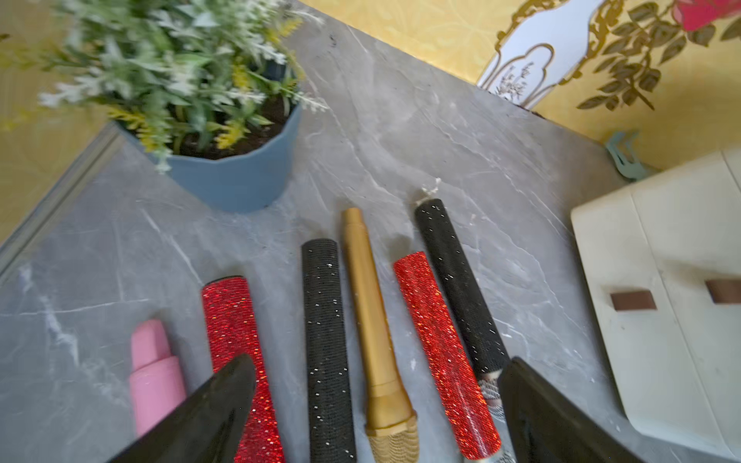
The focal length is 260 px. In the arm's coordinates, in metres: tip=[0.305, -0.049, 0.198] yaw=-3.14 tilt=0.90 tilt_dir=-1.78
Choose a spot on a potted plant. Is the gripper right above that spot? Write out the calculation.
Potted plant: at (236, 176)
Where the gripper would land: (328, 353)
Error right in the picture: about -0.088 m
Error up in the picture: about 0.123 m
Picture right, in the arm's axes = (cos(yaw), sin(yaw)) = (cos(-3.14), sin(-3.14)) = (-1.000, -0.002)
Picture up, in the arm's axes = (-sin(yaw), cos(yaw)) = (0.002, -1.000)
Move = error right * picture right + error up * picture up = -0.088 * (-1.000, -0.002) + 0.123 * (0.002, -1.000) = (0.088, -0.123) m
New position = tip + move = (0.305, -0.049) + (0.088, -0.123) = (0.393, -0.172) m
Distance to move = sqrt(0.088^2 + (-0.123)^2) = 0.151 m
Lined up (within 0.02 m)? 0.151 >= 0.02, so no
